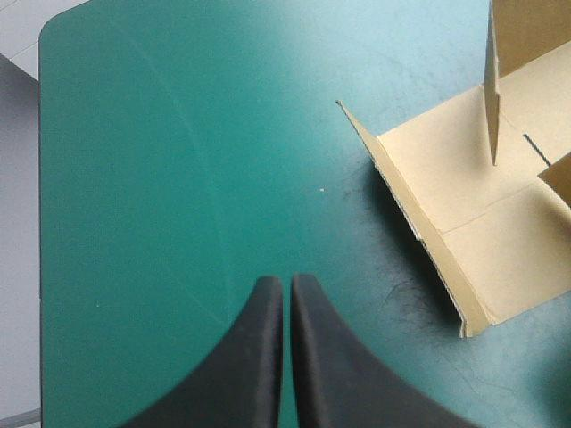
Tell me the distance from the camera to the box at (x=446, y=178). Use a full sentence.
The camera is separated from the box at (x=446, y=178) by 35.9 centimeters.
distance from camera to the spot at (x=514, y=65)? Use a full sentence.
The distance between the lens and the spot at (x=514, y=65) is 36.3 centimeters.
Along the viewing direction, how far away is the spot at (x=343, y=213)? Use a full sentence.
In camera coordinates, the spot at (x=343, y=213) has a depth of 37.2 centimeters.
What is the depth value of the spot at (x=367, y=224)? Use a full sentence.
The spot at (x=367, y=224) lies at roughly 36.5 centimeters from the camera.
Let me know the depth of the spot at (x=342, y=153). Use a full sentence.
Along the camera's viewing axis, the spot at (x=342, y=153) is 38.8 centimeters out.
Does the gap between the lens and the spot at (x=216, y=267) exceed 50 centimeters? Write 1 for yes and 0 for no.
0
